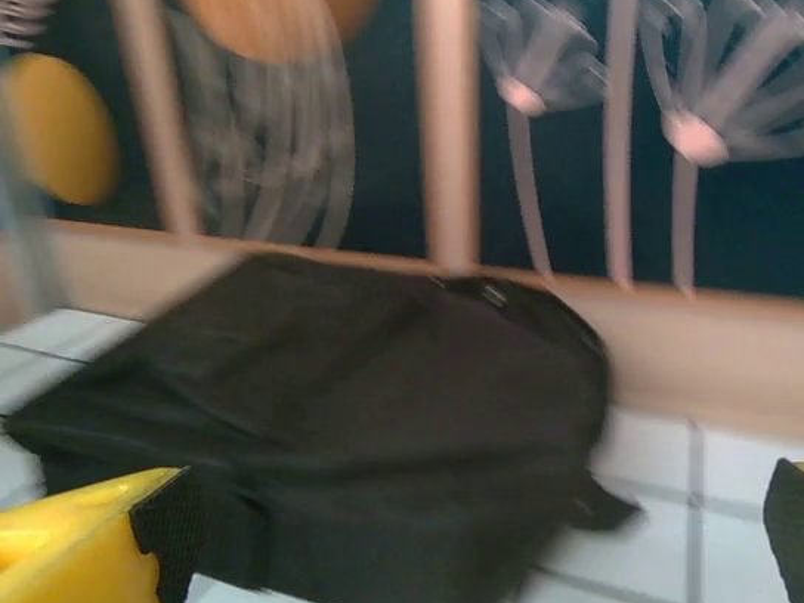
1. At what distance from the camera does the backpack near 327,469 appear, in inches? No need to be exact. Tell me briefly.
Seen from the camera, the backpack near 327,469 lies at a depth of 13 inches.
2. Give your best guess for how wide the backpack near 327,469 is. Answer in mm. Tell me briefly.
The span of the backpack near 327,469 from edge to edge is 368 millimetres.
